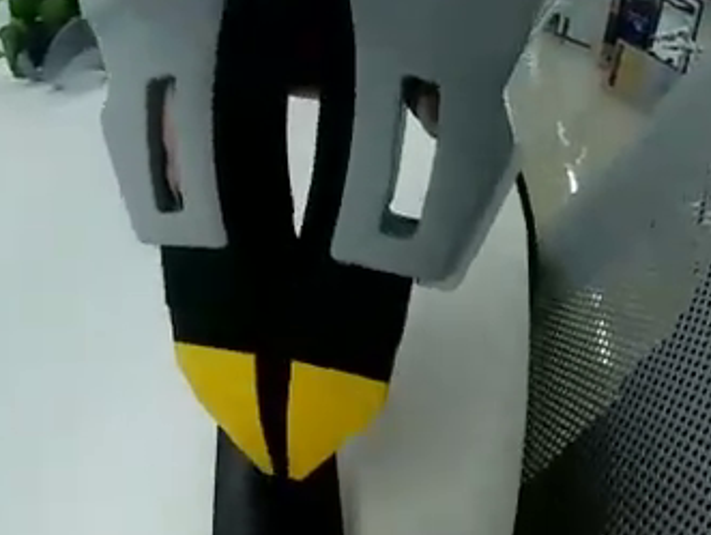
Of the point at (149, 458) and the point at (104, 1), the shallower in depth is the point at (104, 1).
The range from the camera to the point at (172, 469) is 5in.
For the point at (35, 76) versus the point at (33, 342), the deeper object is the point at (35, 76).
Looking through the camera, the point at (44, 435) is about 5in away.
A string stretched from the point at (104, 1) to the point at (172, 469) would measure 5in.
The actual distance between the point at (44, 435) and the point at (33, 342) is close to 2in.
